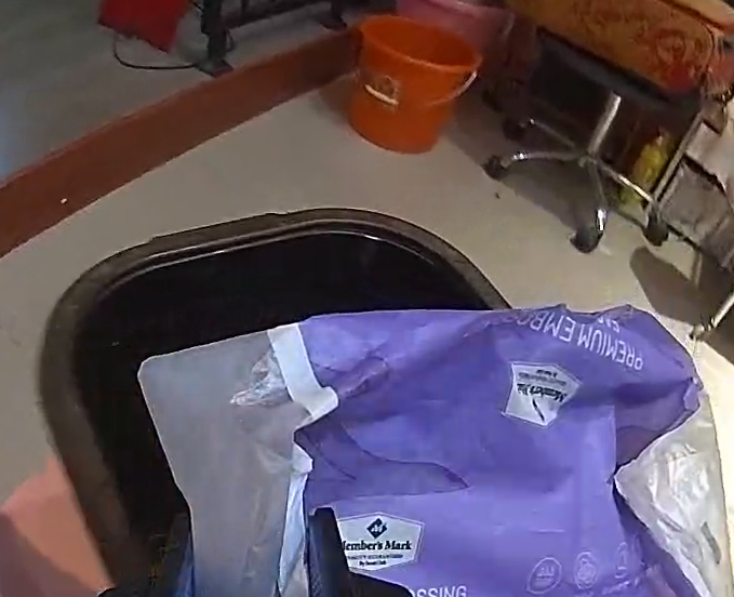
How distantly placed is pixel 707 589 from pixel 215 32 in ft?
4.566

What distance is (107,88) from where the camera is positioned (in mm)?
1247

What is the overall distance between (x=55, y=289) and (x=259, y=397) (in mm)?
1029

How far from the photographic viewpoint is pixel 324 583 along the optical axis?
9.1 centimetres

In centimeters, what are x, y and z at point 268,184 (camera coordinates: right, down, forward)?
(-20.0, -23.9, 136.5)

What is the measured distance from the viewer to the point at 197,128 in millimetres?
1372

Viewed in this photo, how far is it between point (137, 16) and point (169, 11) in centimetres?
10.1

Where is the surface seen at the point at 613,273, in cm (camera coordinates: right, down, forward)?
(58.0, -6.8, 148.6)

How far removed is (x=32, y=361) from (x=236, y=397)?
36.49 inches

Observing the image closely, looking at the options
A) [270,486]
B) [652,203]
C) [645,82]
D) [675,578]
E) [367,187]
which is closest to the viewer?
[270,486]

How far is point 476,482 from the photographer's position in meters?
0.146

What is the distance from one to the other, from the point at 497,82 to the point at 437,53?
1.138 feet

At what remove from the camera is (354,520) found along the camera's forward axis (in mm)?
136

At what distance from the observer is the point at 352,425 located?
13.3 cm

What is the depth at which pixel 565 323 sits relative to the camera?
15.7 centimetres

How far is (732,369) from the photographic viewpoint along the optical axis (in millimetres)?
1359

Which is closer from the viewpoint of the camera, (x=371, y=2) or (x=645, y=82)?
(x=645, y=82)

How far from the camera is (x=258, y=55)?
1473mm

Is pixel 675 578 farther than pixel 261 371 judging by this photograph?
Yes

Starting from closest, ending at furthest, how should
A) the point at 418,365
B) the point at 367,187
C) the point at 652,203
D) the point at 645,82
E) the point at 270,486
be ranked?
1. the point at 270,486
2. the point at 418,365
3. the point at 645,82
4. the point at 367,187
5. the point at 652,203

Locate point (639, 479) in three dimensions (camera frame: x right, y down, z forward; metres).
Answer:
(0.078, 0.048, 0.171)

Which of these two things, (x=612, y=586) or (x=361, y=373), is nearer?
(x=361, y=373)

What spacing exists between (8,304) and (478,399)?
1024 mm
